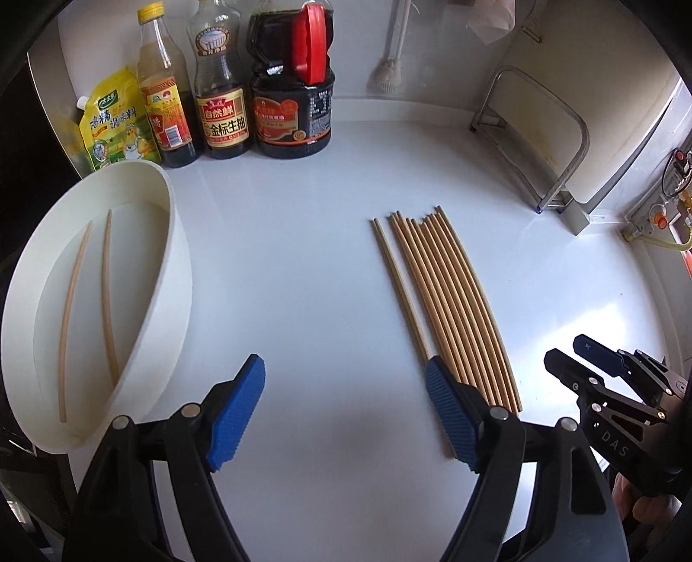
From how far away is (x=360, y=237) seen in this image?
0.256 meters

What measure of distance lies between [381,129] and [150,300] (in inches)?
15.10

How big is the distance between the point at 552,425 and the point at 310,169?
1.310 feet

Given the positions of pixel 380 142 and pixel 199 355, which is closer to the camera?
pixel 199 355

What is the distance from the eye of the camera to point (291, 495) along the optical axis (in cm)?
15.1

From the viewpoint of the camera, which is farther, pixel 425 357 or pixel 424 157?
pixel 424 157

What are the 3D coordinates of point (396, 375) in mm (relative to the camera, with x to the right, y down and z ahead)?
(40, 68, 201)

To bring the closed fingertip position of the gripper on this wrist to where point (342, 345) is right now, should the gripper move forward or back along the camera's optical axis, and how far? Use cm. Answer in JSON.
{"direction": "forward", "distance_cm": 7.7}

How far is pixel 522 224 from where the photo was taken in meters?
0.298

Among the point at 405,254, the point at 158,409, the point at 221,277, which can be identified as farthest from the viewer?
the point at 405,254

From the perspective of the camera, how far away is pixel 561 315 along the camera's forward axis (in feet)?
0.791

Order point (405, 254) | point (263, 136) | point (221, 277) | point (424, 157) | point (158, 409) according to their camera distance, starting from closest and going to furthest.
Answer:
point (158, 409) → point (221, 277) → point (405, 254) → point (263, 136) → point (424, 157)

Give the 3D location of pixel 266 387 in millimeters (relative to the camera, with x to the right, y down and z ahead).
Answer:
(-60, 75, 187)

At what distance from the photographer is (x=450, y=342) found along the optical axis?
21.2 cm

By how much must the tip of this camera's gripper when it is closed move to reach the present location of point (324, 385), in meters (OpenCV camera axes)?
(-0.016, 0.038, 0.062)

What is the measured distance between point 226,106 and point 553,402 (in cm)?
48.4

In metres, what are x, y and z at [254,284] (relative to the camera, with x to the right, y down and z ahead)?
(-0.080, -0.005, 0.224)

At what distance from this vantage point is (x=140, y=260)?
0.196m

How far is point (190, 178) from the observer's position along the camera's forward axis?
0.281 meters

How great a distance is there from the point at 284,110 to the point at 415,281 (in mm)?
230

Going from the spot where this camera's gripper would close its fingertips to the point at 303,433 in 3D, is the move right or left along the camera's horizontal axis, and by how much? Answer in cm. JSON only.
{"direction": "left", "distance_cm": 3.1}

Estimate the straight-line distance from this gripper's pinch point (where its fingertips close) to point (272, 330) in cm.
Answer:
9.7

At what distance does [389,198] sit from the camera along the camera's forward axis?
0.284 m

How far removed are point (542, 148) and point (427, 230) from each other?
0.827ft

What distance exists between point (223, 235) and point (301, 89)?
17.5cm

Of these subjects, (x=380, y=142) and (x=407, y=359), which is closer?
(x=407, y=359)

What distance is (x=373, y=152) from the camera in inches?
12.72
